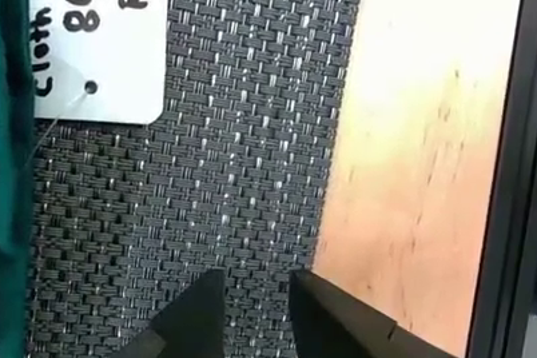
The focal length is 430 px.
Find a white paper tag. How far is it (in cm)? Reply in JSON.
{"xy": [98, 42], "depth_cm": 10.3}
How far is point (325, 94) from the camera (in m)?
0.117
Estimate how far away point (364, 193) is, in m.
0.125
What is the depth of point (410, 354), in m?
0.064
